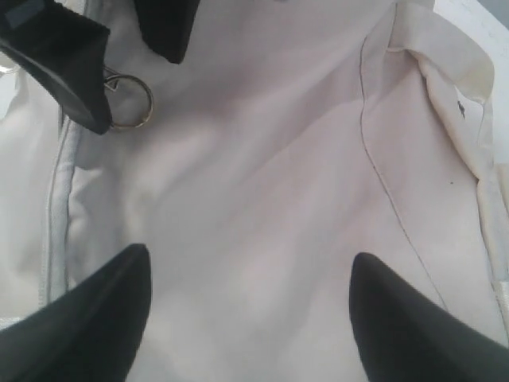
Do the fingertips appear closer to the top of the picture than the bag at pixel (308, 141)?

no

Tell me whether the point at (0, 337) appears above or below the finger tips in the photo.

below

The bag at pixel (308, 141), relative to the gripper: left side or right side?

right

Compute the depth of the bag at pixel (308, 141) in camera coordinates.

28.0 centimeters

